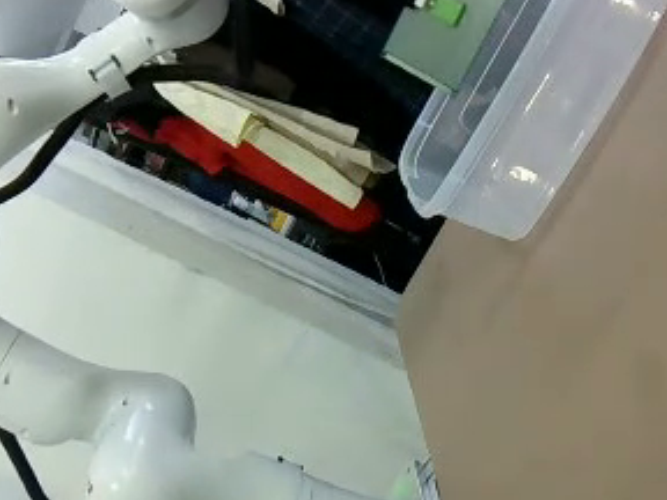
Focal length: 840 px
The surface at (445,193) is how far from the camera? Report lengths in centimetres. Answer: roughly 71.4cm
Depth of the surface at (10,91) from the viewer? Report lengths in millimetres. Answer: roughly 723mm
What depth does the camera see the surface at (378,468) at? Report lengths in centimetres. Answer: roughly 208.1cm
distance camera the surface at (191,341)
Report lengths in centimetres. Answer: roughly 197.4cm
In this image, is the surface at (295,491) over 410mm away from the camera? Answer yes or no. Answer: yes
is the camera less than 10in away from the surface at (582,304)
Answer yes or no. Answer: no
